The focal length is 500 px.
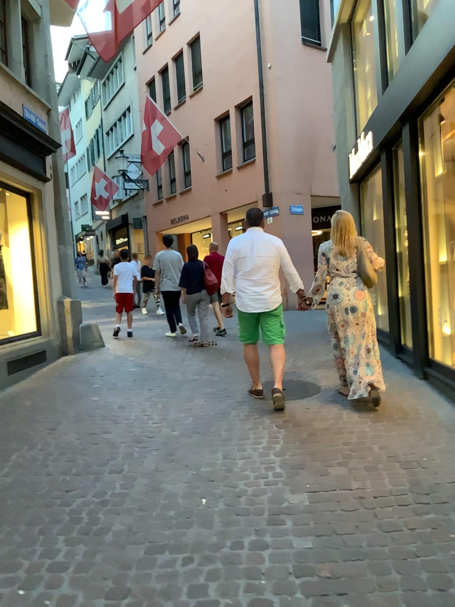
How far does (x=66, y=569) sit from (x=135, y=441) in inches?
60.6

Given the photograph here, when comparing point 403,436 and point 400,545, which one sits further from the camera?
point 403,436

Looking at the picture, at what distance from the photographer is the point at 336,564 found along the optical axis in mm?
2191

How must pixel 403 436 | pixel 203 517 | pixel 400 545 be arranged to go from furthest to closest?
pixel 403 436, pixel 203 517, pixel 400 545

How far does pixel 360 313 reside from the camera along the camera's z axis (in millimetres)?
4293

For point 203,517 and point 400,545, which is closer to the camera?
point 400,545

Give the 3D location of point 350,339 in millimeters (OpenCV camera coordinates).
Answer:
(1058, 359, 4297)

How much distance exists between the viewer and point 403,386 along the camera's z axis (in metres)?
4.63

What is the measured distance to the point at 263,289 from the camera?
175 inches

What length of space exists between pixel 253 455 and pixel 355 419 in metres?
0.99

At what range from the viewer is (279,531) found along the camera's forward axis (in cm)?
248

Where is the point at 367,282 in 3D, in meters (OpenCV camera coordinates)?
(1.21, -0.13, 4.33)

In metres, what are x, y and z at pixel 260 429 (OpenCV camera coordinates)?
(0.27, 1.03, 3.92)

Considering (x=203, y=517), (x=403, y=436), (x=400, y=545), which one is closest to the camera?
(x=400, y=545)

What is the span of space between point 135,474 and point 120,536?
708 millimetres

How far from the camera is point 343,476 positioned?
9.83ft

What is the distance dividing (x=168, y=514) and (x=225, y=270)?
94.4 inches

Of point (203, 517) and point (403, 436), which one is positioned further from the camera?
point (403, 436)

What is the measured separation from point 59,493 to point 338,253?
2.87m

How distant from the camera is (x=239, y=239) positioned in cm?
457

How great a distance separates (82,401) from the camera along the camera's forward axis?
4.93m

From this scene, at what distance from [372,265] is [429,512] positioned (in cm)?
224

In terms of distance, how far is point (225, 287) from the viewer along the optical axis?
4621 millimetres
